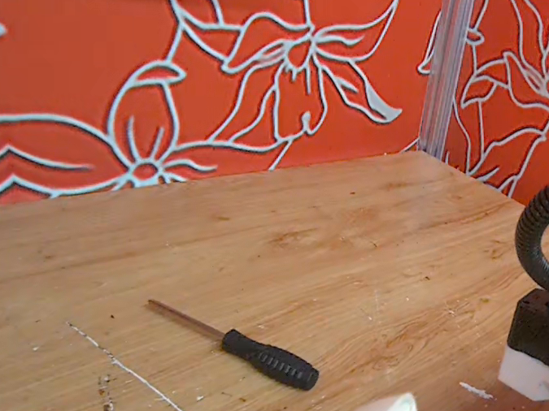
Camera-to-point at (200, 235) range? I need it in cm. 58.7 cm.
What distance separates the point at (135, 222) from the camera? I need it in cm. 60.2 cm.
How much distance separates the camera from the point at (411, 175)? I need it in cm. 79.3 cm.
